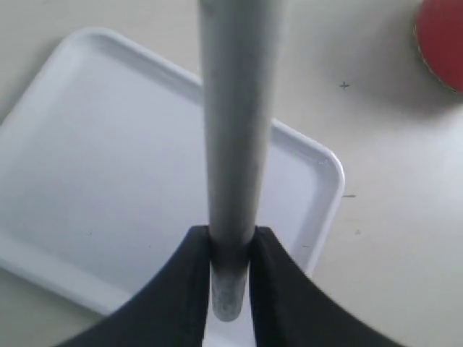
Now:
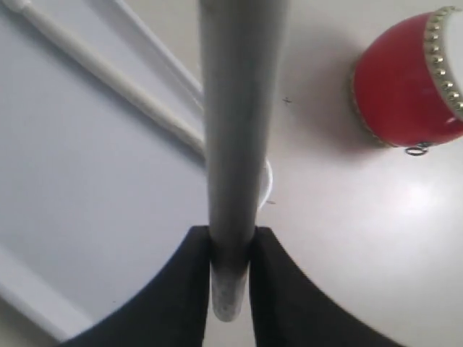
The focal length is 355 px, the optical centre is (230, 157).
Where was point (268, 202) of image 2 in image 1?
[346, 197]
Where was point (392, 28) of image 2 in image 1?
out of view
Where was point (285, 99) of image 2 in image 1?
[342, 84]
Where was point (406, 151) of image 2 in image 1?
out of view
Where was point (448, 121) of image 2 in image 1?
out of view
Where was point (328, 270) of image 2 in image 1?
[425, 249]
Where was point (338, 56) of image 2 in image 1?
[396, 12]
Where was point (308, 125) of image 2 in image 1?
[374, 102]
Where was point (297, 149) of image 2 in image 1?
[366, 132]
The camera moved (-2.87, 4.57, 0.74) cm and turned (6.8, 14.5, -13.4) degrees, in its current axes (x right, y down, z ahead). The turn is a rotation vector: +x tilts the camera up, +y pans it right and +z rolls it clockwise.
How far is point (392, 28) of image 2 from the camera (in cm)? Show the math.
Match in image 1: out of view, so can't triangulate
Estimated depth ≈ 36.0 cm
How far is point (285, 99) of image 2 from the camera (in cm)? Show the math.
Match in image 1: (342, 84)
Lens distortion: small
Without the rotation = (342, 84) rotated by (-6.8, -14.5, 13.4) degrees = (257, 145)
Shift in y = 145 − 99 = 46 px
Pixels from centre = 145 − 157 = -12 px
Depth = (focal length × move down − pixels from centre × move ahead) / shift = (355 × 4.57 − (-12) × 0.74) / 46 = (1622.35 − (-8.88)) / 46 = 1631.23 / 46 = 35.5 cm
